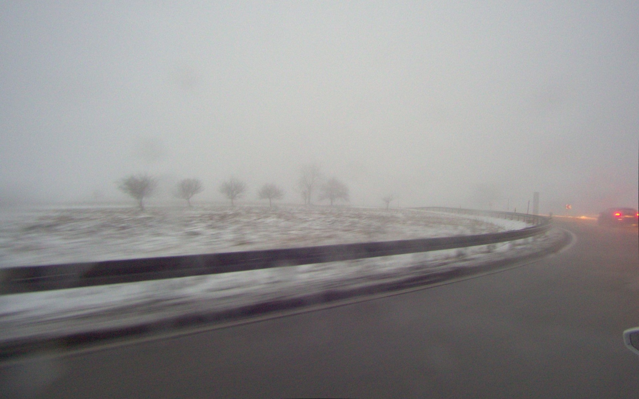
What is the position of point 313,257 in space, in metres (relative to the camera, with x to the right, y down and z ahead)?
(-0.16, 0.96, 5.87)

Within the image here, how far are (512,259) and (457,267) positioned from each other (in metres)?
2.95

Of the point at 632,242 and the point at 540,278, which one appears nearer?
the point at 540,278

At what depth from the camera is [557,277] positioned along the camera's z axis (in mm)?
7030

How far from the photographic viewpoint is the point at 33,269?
6.93 meters

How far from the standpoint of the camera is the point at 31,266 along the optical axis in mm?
7110

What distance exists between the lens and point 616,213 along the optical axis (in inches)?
977

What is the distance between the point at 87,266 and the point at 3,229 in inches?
441

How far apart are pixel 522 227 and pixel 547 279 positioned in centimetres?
773

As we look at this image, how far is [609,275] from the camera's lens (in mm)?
7329

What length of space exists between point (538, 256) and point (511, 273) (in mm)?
3528

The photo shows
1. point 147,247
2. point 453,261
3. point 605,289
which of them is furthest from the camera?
point 147,247

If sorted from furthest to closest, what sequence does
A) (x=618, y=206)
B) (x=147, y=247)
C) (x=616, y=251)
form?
(x=618, y=206) → (x=616, y=251) → (x=147, y=247)

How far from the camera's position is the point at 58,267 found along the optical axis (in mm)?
7101

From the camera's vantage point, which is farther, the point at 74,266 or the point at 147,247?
the point at 147,247

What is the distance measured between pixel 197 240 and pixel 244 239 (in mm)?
1808

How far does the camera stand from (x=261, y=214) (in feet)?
91.7

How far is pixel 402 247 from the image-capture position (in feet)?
24.0

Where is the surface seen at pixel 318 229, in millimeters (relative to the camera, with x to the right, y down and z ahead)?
(-186, 1310, 16203)

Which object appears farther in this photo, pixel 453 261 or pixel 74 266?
pixel 453 261

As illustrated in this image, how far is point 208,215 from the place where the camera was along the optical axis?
85.3 ft

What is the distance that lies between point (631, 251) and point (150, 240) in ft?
55.0

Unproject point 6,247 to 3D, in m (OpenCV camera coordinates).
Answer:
(-9.07, 1.27, 9.41)
